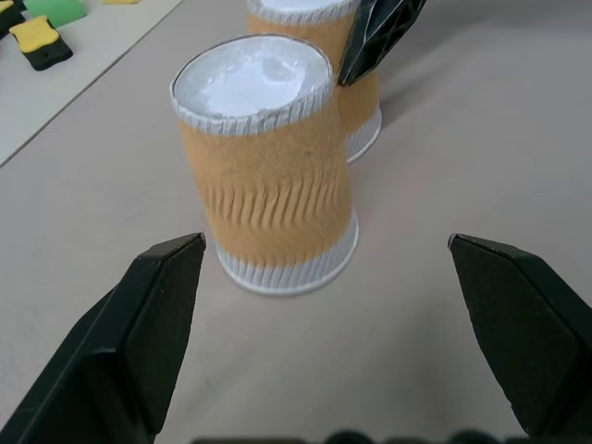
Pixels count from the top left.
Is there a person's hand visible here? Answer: No, none is visible.
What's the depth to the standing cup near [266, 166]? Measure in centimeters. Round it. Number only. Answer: 12
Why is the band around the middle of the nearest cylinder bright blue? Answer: It isn't blue; the middle of that cylinder is a tan or light orange-brown.
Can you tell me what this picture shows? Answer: Two tan, ribbed cylinders with white rims stand on a grey surface, with dark gripper fingers at the edges and a few small coloured items in the top left corner.
